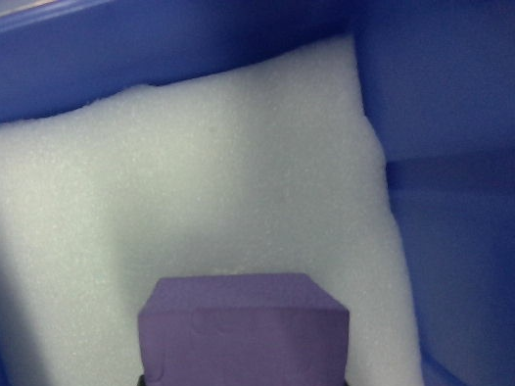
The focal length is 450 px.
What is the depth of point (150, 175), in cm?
18.1
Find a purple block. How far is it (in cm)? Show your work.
Position in the image: (244, 353)
Endpoints: (145, 372), (344, 372)
Span in pixels = 344 - 145 = 199 px
Actual span ~ 5.6 cm
Distance = focal length * actual span / span in pixels = 450 * 5.6 / 199 = 12.7 cm
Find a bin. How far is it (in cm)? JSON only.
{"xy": [438, 58], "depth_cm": 13.4}
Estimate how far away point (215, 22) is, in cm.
15.6
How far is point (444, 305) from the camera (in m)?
0.161
